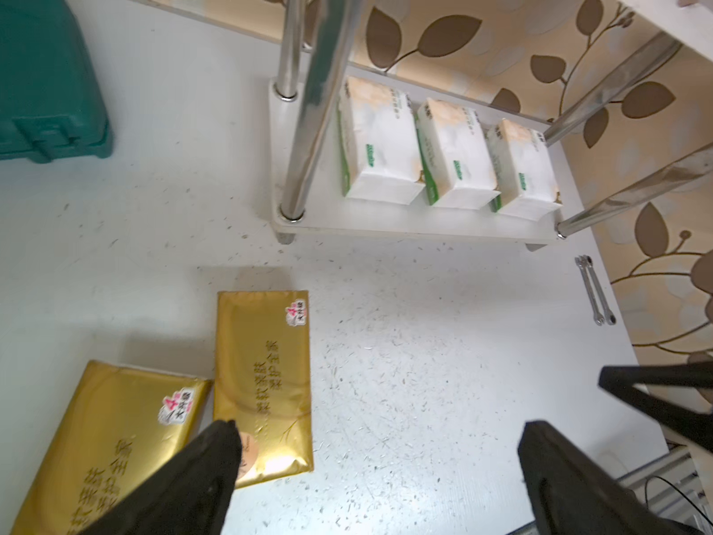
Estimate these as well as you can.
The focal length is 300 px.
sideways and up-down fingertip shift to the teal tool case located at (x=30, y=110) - Left: 32 centimetres and up: 9 centimetres.
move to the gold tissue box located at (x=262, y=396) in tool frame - Left: 10 centimetres, down: 12 centimetres and forward: 12 centimetres.
